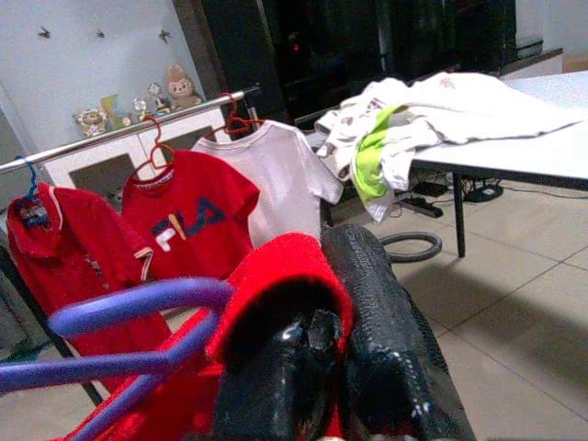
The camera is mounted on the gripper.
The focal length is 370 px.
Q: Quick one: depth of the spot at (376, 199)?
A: 73.9 centimeters
